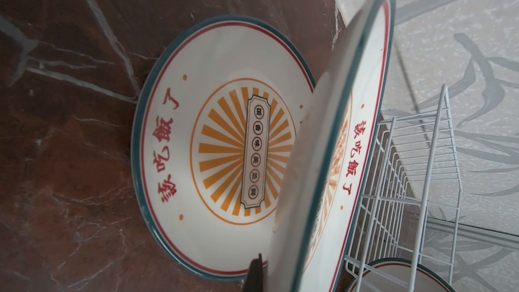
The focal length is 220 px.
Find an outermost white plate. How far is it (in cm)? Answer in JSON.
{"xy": [224, 100], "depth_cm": 17.7}
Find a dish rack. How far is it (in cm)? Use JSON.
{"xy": [415, 157], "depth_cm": 59.9}
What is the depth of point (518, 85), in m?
0.349
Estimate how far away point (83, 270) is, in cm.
12.7
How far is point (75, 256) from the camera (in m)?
0.124
